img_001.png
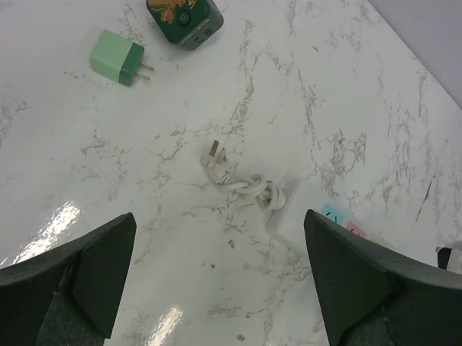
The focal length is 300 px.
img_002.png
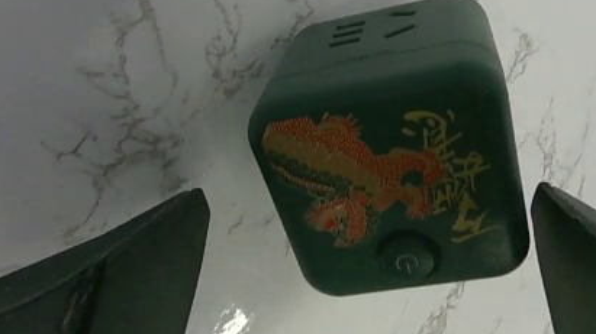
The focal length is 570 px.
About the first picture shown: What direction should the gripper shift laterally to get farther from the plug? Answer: Right.
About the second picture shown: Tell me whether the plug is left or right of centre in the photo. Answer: Right.
